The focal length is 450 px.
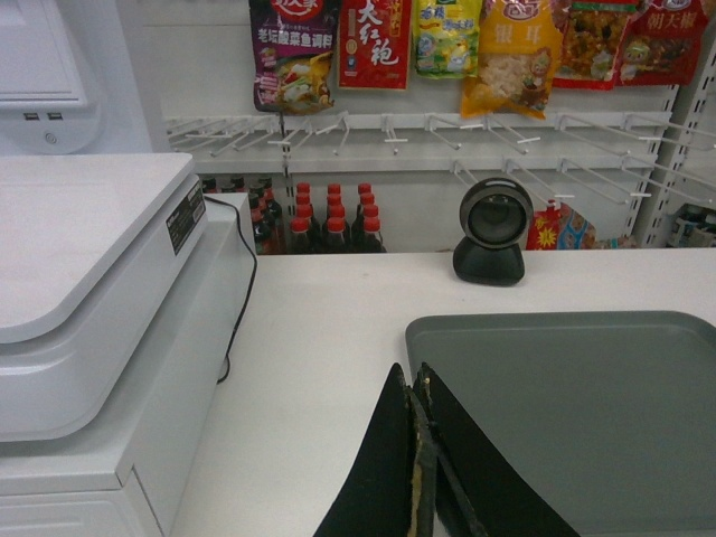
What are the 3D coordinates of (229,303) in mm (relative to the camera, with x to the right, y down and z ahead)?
(-152, 31, 488)

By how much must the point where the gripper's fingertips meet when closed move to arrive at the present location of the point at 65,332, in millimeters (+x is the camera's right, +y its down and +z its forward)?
(-163, 7, 126)

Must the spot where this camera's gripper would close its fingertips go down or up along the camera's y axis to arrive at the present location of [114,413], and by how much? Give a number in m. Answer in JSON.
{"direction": "down", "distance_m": 0.059}

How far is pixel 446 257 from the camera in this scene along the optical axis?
0.67 metres

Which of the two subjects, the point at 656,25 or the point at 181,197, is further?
the point at 656,25

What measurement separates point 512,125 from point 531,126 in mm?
44

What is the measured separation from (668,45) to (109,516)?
1171mm

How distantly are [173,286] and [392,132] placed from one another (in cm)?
73.9

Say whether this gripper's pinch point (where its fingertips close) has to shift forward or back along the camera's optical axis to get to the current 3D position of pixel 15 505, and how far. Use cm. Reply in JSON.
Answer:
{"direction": "forward", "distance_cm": 13.8}

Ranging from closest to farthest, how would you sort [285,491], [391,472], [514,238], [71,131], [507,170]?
[391,472] < [285,491] < [71,131] < [514,238] < [507,170]

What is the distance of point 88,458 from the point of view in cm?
23.9

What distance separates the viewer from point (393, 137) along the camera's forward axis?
1022 millimetres

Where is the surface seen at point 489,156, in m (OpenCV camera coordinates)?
(0.274, -0.277, 1.053)

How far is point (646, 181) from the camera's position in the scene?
3.694ft

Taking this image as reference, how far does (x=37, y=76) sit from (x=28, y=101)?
0.03 meters

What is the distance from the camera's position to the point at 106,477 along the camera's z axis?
234 millimetres

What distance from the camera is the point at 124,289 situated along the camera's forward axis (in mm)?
280

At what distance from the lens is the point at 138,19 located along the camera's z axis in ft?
1.59

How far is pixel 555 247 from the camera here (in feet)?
3.65

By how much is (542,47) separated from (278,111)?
0.55 metres

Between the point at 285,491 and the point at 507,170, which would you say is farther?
the point at 507,170

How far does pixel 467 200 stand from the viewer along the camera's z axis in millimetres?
587

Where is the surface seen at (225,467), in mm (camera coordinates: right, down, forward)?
(-119, 157, 367)

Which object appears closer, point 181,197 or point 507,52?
point 181,197

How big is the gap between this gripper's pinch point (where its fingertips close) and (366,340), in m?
0.41

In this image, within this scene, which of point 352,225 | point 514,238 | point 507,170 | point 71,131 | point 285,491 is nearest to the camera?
point 285,491

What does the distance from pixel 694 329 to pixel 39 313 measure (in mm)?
606
